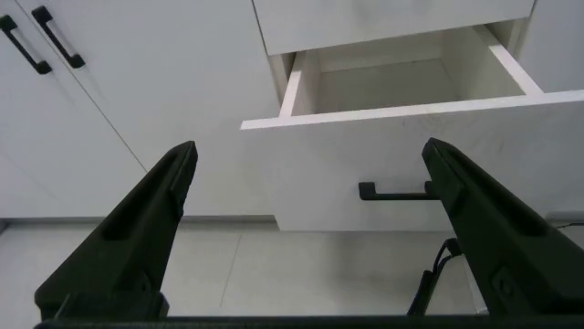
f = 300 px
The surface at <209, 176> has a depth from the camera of 26.7 inches.
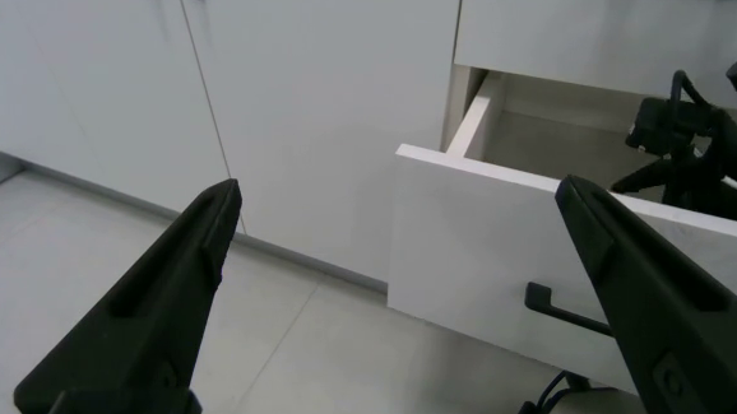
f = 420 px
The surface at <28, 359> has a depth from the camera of 28.8 inches.
